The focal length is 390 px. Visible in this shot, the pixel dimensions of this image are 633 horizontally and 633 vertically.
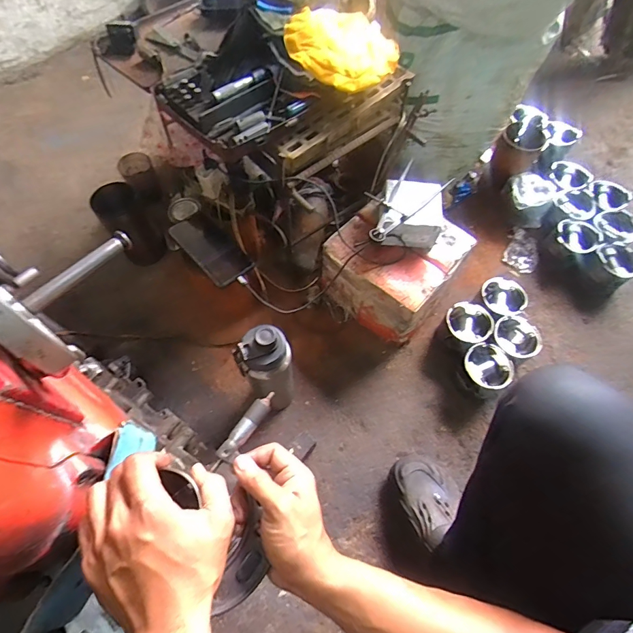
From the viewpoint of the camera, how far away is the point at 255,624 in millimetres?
621

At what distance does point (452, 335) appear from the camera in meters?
0.77

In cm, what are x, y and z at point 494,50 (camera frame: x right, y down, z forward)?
(36.2, -54.3, 79.3)

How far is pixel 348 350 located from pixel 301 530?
520 millimetres

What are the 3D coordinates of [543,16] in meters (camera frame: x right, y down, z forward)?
(0.439, -0.579, 0.753)

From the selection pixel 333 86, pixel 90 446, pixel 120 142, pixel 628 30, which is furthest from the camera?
pixel 628 30

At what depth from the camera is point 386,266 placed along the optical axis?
28.25 inches

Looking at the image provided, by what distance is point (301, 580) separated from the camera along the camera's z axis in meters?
0.33

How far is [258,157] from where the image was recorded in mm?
652

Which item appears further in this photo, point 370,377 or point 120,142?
point 120,142

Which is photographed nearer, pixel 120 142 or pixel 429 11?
pixel 429 11

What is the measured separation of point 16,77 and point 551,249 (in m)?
1.62

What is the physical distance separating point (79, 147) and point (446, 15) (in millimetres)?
965

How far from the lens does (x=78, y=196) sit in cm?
101.1

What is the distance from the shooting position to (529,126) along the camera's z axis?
1.05 metres

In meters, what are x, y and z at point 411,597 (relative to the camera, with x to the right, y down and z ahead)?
(0.083, 0.244, 0.339)

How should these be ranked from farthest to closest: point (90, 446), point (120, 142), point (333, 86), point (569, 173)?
point (120, 142) → point (569, 173) → point (333, 86) → point (90, 446)

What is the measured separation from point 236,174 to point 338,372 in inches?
17.02

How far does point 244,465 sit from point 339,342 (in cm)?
49.9

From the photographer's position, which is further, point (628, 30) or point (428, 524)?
point (628, 30)

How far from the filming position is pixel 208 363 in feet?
2.65

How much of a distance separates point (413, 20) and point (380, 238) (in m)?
0.53

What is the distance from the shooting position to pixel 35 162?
1048mm
